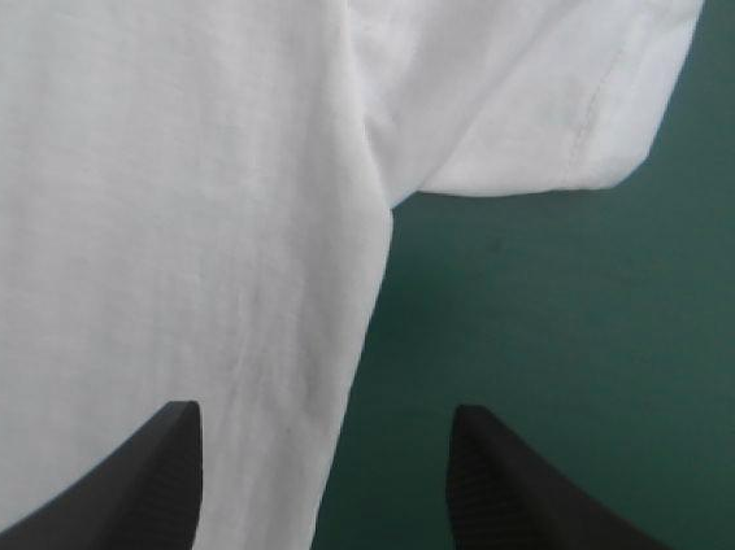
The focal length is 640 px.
Along the gripper's pointing direction, the white cloth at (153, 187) lies ahead of the fingertips by 6.9 cm.
To line the gripper up with the short sleeve, it should move 4.5 cm right and 5.9 cm up.
Relative to the gripper, the white cloth is on the left.
Counting only the direction the gripper points, the short sleeve is ahead of the jaw tips by 7.6 cm.
